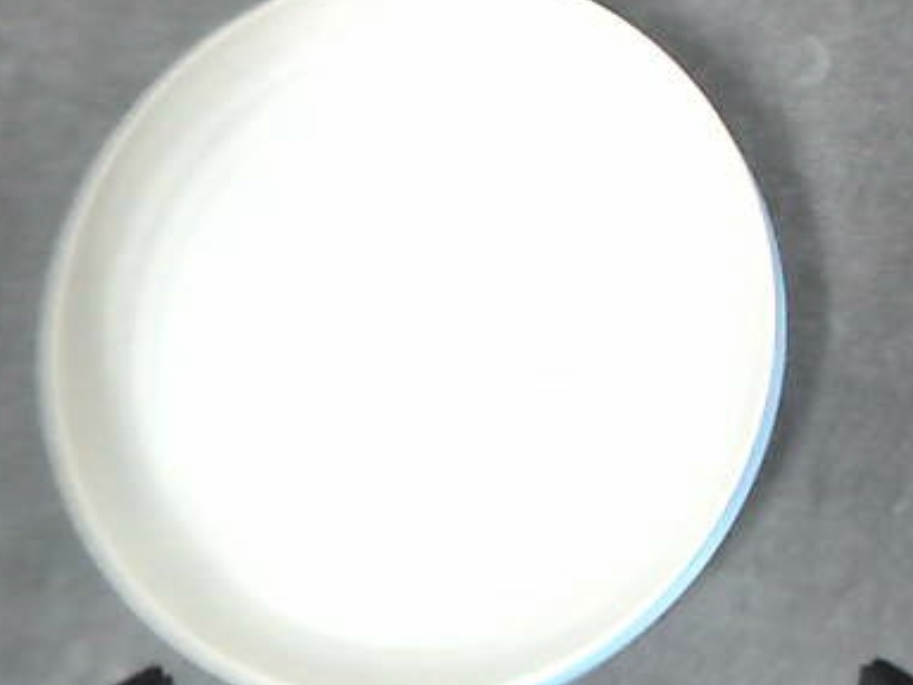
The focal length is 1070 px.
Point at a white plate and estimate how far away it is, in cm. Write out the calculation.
Pixel: (414, 324)
Endpoints: (43, 342), (783, 342)
Size in the image = 783 − 43 = 740 px
Real size ≈ 21.9 cm
Distance from the camera = focal length × real size / size in the image = 1070 × 21.9 / 740 = 31.7 cm
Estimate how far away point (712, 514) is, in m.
0.268
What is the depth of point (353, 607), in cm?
30.4
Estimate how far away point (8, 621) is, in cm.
34.1
